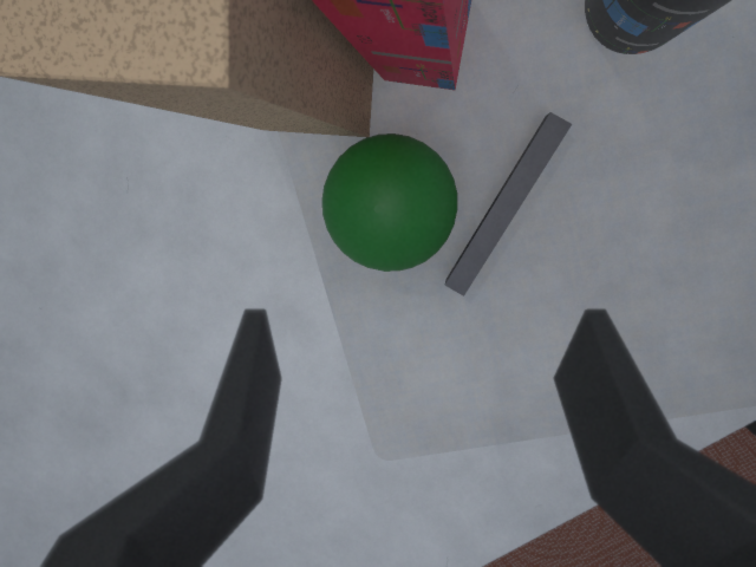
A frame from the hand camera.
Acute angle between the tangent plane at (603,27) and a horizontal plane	90°
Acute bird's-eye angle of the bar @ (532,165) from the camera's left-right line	61°
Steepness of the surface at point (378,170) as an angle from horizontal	29°
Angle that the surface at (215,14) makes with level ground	0°
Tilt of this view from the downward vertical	16°
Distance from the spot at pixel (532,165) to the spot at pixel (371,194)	4 in
